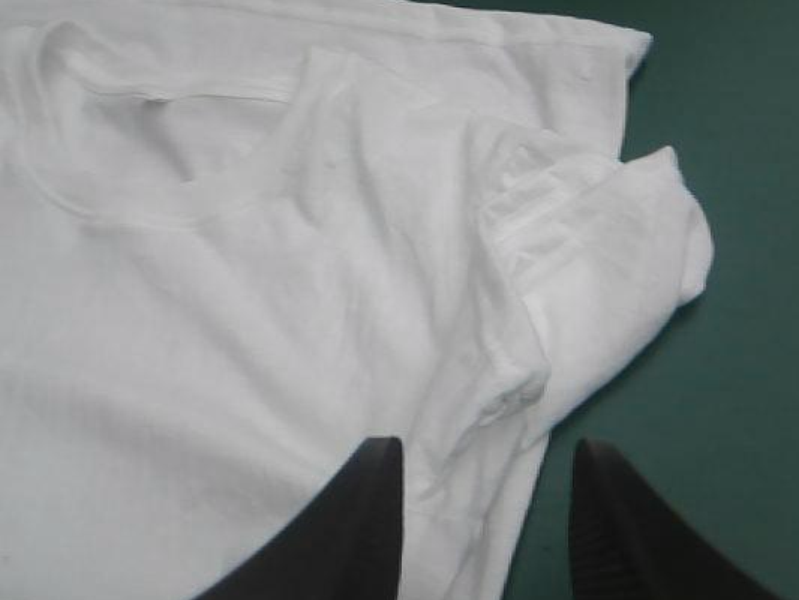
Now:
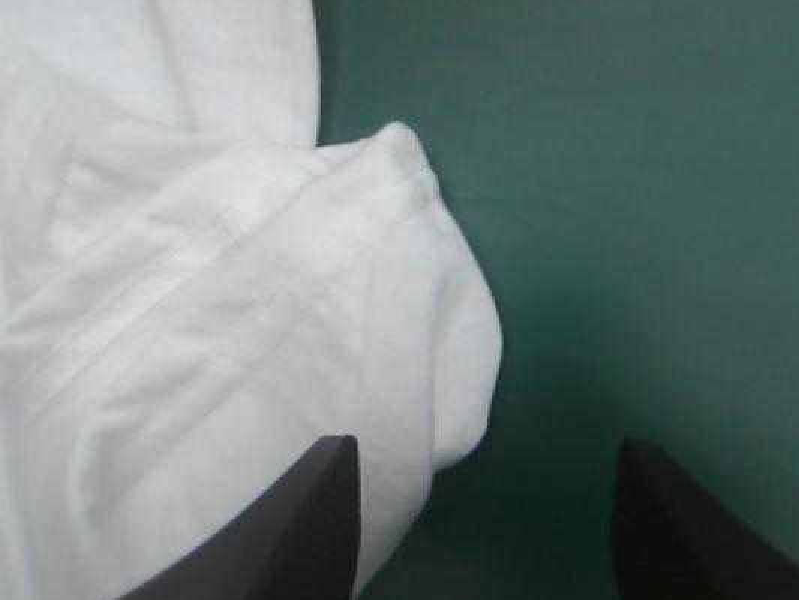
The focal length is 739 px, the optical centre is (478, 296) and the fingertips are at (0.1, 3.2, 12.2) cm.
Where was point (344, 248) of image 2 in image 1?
[646, 188]
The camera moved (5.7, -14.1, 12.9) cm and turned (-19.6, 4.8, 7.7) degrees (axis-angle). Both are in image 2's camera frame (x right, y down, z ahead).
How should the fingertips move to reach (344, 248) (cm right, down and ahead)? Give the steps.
Match in image 1: (646, 188)
Lens distortion: small
Corrected for the turn = (646, 188) rotated by (19.6, -4.8, -7.7) degrees = (562, -112)
Disparity in y = -112 - 248 = -360 px
Pixels from centre = -112 - 296 = -408 px
Depth = (focal length · move down - pixels from centre · move ahead) / disparity = (739 · (-14.1) - (-408) · 12.9) / (-360) = (-10419.9 - (-5263.2)) / (-360) = -5156.7 / (-360) = 14.3 cm
Right of the camera = (x - centre x) · depth / focal length = (344 - 478) · 14.3 / 739 = -2.6 cm
Down from the camera = (y - centre y) · depth / focal length = (248 - 296) · 14.3 / 739 = -0.9 cm
Offset = (right, down, depth) - fingertips = (-2.6, -0.9, 14.3) - (0.1, 3.2, 12.2) = (-2.7, -4.1, 2.1) cm
Between the fingers? no
